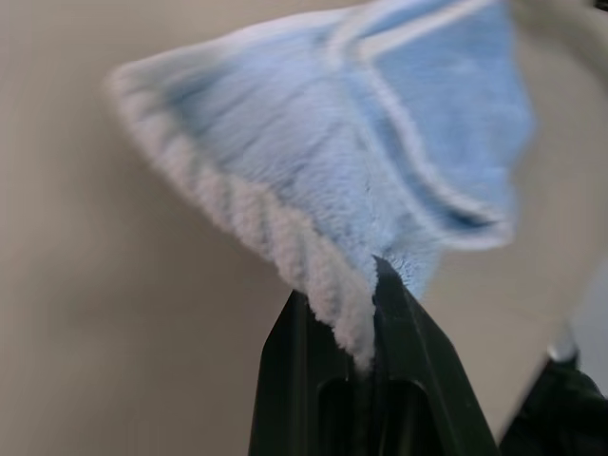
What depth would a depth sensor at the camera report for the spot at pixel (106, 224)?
4.6 in.
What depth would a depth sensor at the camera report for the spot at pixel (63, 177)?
4.6 in.
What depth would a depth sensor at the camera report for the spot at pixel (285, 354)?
2.4 in.
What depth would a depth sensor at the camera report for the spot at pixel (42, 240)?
4.3 in.
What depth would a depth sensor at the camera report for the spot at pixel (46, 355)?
4.1 in.
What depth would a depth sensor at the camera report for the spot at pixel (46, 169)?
4.5 in.
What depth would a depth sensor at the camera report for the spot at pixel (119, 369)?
4.4 in.
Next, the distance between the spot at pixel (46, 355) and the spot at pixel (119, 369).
0.8 in.
